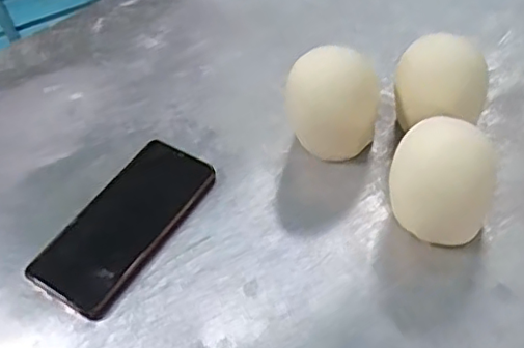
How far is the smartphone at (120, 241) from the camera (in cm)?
51.4
